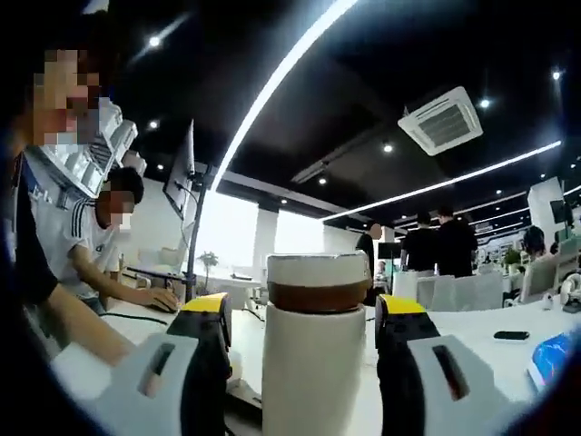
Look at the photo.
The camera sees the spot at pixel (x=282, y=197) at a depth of 16.4 feet.
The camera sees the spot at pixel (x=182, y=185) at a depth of 2.5 feet.
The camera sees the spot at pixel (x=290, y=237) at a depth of 17.1 feet.
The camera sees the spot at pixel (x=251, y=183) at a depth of 14.0 feet.
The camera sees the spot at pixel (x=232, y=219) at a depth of 14.7 feet.
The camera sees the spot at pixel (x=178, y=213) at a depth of 2.9 feet.
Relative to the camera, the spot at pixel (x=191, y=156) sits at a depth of 2.7 feet.
